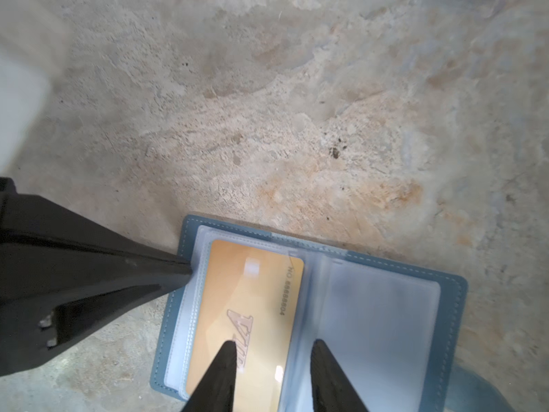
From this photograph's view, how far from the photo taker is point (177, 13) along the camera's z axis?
16.6 cm

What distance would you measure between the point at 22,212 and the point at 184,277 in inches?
2.86

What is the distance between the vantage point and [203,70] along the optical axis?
0.158 meters

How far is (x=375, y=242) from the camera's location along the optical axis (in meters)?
0.129

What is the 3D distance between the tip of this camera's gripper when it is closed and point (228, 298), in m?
0.049

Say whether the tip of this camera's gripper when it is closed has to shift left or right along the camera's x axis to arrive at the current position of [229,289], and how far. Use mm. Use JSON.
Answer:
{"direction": "left", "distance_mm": 24}

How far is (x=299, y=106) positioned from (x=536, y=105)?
0.118 meters

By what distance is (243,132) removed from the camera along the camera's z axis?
5.87 inches

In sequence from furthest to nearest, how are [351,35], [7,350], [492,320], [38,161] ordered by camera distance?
[38,161]
[351,35]
[492,320]
[7,350]

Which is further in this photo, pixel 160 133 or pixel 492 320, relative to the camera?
pixel 160 133

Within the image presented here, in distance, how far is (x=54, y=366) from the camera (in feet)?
0.516

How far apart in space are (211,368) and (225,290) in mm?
61

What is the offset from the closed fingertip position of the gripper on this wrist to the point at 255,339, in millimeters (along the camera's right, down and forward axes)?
(-8, 14, 36)

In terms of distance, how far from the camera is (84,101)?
17.4 cm

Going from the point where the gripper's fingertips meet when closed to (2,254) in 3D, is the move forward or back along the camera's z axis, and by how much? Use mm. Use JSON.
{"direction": "back", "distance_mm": 17}

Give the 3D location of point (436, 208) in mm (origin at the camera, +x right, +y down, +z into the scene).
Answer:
(86, 2, 125)

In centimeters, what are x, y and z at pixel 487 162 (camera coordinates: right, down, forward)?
(11.0, -2.0, 12.3)

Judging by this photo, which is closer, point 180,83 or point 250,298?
point 250,298

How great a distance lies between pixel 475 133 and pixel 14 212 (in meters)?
0.210

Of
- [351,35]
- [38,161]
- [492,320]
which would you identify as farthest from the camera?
[38,161]

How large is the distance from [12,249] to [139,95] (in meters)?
0.124

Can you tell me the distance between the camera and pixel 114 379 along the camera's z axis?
0.148 metres

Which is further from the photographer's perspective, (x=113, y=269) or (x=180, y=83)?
(x=180, y=83)

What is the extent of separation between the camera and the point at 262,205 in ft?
0.466

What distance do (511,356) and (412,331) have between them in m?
0.047

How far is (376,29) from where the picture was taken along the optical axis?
140 millimetres

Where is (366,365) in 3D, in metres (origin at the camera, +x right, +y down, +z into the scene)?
(0.049, 0.080, 0.119)
